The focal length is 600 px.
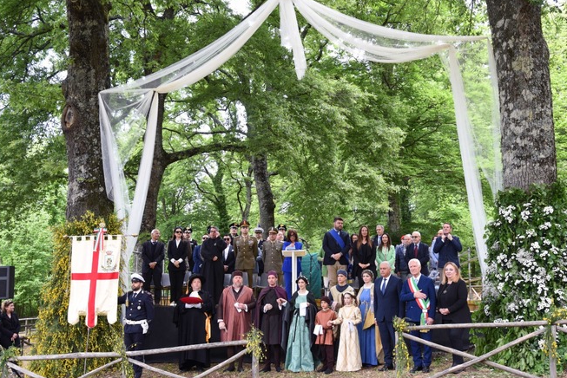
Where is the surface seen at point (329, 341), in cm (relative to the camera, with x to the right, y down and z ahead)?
(67, 220, 861)

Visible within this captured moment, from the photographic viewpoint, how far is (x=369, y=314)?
8.80 m

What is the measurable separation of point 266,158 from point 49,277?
8.80 meters

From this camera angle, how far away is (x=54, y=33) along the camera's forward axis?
12960mm

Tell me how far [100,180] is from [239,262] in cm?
286

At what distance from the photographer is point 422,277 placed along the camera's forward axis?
816cm

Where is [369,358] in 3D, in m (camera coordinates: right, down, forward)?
(1.25, 2.47, 8.68)

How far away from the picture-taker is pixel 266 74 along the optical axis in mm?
14235

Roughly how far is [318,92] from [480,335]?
27.7 feet

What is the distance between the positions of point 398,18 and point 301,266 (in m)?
6.52

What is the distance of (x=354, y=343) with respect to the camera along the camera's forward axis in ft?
28.2

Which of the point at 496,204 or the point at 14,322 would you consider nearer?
the point at 496,204

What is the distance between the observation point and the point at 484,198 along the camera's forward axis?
1480 cm

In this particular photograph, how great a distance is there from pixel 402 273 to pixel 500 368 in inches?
149

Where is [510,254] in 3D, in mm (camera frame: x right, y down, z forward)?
(2940, 847, 7664)

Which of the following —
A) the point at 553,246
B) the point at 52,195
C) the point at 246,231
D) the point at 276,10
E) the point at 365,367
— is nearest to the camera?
the point at 553,246

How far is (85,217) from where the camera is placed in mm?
8828

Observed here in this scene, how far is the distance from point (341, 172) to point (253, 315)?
7897mm

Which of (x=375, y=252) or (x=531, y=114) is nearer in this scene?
(x=531, y=114)

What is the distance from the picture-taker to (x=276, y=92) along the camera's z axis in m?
14.7

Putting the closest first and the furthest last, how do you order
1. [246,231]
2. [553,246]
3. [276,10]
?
[553,246] → [246,231] → [276,10]

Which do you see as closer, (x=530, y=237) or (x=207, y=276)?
(x=530, y=237)

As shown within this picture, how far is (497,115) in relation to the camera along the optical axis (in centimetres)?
838
